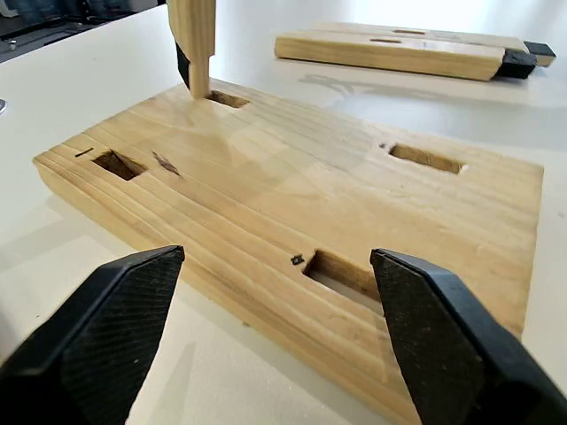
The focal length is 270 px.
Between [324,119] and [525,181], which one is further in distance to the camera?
[324,119]

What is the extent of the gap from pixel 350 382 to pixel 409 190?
0.304 ft

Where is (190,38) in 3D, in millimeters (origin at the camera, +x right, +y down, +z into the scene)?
(-62, -128, 178)

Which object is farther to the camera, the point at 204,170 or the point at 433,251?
the point at 204,170

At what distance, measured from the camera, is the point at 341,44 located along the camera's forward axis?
0.947 feet

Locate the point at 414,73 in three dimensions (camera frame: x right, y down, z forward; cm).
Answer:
(13.6, -16.4, 28.0)

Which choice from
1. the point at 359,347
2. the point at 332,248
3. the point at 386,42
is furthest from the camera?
the point at 386,42

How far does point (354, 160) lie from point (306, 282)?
83 millimetres

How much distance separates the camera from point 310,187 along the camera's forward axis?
0.137 m

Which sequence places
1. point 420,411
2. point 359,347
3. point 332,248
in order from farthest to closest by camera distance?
1. point 332,248
2. point 359,347
3. point 420,411

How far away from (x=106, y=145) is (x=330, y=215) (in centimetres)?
13.7

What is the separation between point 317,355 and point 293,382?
1.8cm

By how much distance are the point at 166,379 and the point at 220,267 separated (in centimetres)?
4.7

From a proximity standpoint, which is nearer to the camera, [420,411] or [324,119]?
[420,411]

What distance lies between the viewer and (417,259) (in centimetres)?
7.9

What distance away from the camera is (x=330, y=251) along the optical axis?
11.2 centimetres

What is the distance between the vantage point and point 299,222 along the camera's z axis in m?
0.122

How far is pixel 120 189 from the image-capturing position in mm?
137

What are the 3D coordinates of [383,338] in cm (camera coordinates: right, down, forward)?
(3.3, 3.5, 8.9)

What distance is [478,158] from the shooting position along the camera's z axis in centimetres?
15.1

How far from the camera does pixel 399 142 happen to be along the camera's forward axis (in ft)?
0.533

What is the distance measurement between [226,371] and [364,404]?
0.053 m

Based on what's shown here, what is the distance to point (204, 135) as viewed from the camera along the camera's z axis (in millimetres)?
167
